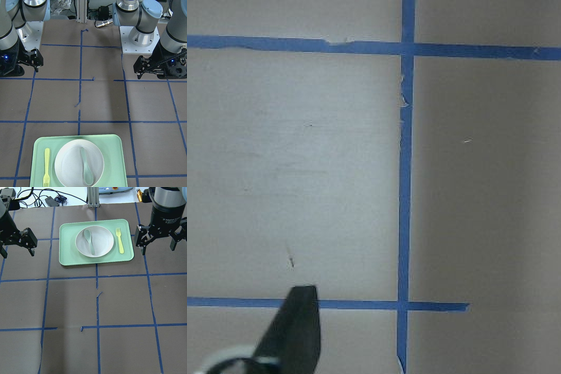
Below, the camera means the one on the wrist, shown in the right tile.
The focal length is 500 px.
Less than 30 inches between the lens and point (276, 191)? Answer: yes
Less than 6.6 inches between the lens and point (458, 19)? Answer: no
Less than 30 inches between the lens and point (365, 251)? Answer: yes
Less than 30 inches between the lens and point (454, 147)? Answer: yes
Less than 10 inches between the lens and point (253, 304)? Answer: no
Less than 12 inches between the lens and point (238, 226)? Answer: no
